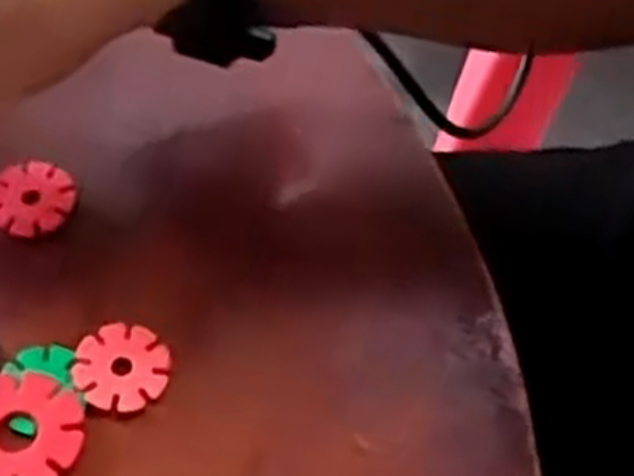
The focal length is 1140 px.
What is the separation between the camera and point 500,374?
0.379 metres

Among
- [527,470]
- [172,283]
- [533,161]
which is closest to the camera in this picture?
[527,470]

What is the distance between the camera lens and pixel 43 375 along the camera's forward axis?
0.375 metres

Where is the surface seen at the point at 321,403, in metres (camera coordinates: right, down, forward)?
(0.001, 0.055, 0.377)

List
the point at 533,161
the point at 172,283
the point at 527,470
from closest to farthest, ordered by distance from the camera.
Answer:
the point at 527,470 → the point at 172,283 → the point at 533,161

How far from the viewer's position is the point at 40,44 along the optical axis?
33.4 cm

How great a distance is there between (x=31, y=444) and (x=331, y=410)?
9.8cm

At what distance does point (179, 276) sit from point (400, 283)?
7.9cm

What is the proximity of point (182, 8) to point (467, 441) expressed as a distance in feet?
0.533

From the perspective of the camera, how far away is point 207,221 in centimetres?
42.1

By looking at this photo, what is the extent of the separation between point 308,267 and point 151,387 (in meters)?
0.074

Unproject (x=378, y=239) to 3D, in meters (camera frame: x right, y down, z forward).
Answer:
(0.022, 0.001, 0.417)

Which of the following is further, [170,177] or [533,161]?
[533,161]

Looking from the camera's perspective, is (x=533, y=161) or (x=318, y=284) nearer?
(x=318, y=284)

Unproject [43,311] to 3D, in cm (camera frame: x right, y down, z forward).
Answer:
(-9.5, 2.5, 39.0)

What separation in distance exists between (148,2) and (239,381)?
130mm

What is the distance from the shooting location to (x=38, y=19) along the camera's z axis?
0.328m

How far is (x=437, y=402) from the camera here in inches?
14.71

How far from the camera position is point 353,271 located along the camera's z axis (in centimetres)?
40.8

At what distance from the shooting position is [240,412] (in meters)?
0.375

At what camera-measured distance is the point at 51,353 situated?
381 millimetres

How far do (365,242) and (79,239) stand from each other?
10.4 cm
